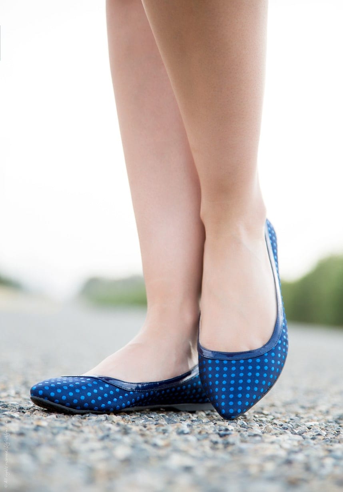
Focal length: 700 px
Question: What's the distance to the shoe sole at (126, 410) from the camera position? Tell me briefly.
Answer: I'd say 72.9 cm.

Question: What's the camera depth reading for the navy blue flat shoe at (248, 366)? Tell me briefly.
Answer: 71.4 cm, roughly.

Question: Estimate the distance between the camera and point (222, 143). Tell me briefly.
Answer: It's about 68.7 cm away.

Question: How far are the navy blue flat shoe at (248, 366) and the shoe sole at (126, 410) from each other? Tell me briefly.
Answer: Close to 13.5 cm.

Question: How far back from the lens is point (150, 163)? Tell me briefly.
Answer: 80.8 cm from the camera.

Question: If I drew a straight line from point (226, 196) to point (250, 216), how long would it be? Tell me briefly.
Answer: 4.3 cm

Question: Estimate how far point (150, 163) lies from point (222, 143) in the physical scene. Tell me briefly.
Answer: Roughly 14.2 cm in a straight line.

